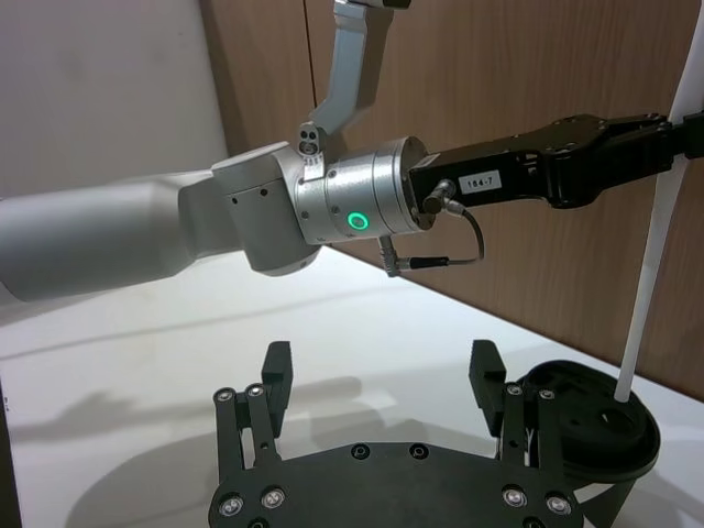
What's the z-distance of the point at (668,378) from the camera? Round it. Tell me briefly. The depth at the point at (668,378) is 42 centimetres.
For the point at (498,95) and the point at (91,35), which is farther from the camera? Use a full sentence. Comparing how far the point at (498,95) and the point at (91,35) are from the camera, the farther is the point at (91,35).
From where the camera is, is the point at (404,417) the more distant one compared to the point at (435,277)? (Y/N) N
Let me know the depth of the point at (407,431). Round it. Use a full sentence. From where the picture was taken, the point at (407,431) is about 40 centimetres away.
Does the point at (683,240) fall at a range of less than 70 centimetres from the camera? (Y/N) Y
